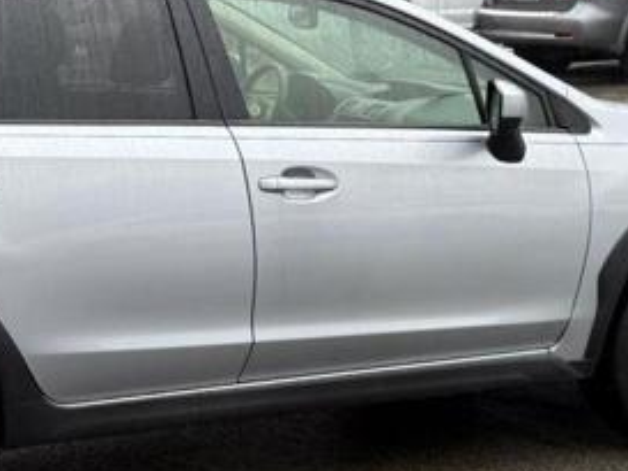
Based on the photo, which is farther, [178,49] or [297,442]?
[297,442]

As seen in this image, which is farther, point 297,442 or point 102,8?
point 297,442

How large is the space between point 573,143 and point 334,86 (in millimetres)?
778

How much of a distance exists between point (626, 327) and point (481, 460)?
62 centimetres

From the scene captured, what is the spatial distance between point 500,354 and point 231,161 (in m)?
1.09

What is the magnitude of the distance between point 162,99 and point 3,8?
1.65ft

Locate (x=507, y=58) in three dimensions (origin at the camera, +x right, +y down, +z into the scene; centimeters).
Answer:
(60, -55, 475)

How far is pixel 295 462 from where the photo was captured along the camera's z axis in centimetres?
486

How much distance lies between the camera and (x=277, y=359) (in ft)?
14.1

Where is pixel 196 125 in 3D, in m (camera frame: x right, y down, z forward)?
(-0.32, -0.31, 4.16)

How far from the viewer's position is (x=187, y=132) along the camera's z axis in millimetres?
4133

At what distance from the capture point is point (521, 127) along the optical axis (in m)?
4.64

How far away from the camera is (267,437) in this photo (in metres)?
5.12

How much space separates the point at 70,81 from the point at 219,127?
44 cm

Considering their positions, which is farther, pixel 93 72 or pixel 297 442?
pixel 297 442

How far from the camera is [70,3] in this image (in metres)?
4.11

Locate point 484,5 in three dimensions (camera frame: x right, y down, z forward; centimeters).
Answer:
(177, -240, 1597)

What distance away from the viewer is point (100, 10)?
414 centimetres

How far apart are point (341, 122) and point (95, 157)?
811 millimetres

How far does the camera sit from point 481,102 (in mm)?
4639

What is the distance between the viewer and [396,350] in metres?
4.48
